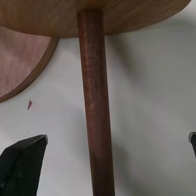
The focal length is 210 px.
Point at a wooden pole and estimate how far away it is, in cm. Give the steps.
Pixel: (97, 153)
Opposite edges: (87, 130), (110, 128)
Size in the image = √((110 - 87)² + (130 - 128)²) = 23 px
Actual size ≈ 1.1 cm
Depth = focal length · actual size / size in the image = 210 · 1.1 / 23 = 10.0 cm
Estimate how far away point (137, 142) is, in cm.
13.9
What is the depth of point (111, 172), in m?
0.101
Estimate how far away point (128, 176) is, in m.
0.140
